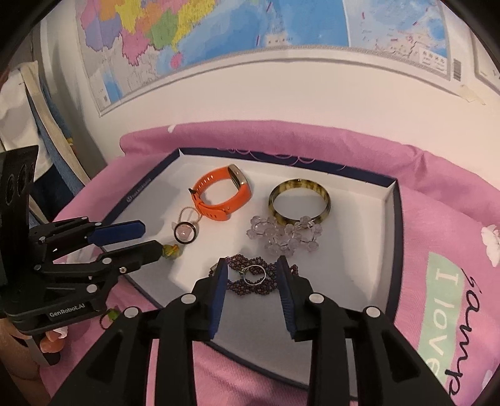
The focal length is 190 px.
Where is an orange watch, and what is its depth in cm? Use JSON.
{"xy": [217, 212], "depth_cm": 17.9}
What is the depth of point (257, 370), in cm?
7.9
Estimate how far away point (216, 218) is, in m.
0.184
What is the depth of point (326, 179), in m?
0.188
